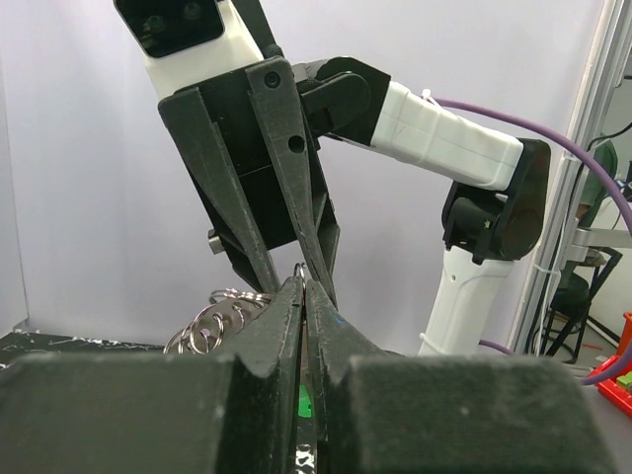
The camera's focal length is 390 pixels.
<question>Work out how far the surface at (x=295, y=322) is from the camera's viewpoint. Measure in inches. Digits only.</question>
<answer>3.9</answer>
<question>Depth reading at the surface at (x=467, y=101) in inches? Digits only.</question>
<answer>26.1</answer>
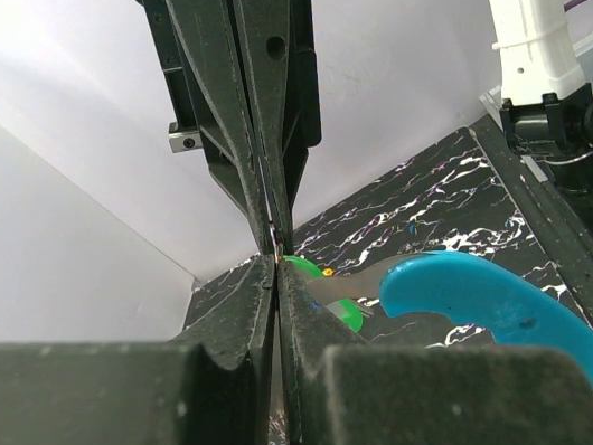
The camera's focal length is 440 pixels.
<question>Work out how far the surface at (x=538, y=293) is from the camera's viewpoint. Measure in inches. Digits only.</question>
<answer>6.3</answer>
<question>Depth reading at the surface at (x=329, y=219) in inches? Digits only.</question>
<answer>33.9</answer>
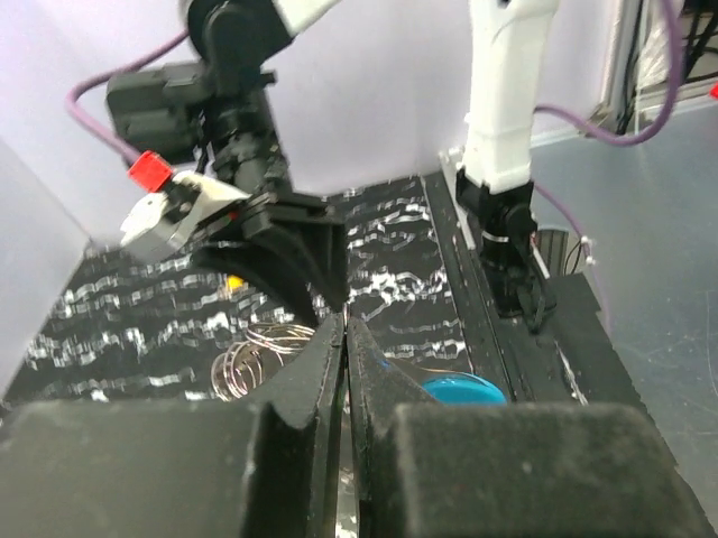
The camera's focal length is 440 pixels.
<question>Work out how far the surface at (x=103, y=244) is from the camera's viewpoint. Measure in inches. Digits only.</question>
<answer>36.8</answer>
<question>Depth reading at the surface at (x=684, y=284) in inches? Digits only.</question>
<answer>20.1</answer>
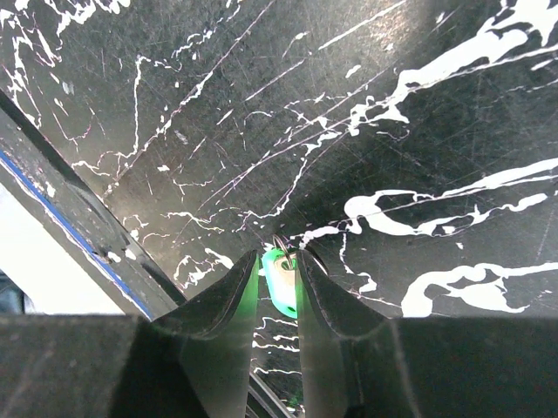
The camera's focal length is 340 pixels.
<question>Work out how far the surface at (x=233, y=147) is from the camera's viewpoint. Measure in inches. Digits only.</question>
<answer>5.6</answer>
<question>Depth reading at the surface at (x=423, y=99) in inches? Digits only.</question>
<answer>3.7</answer>
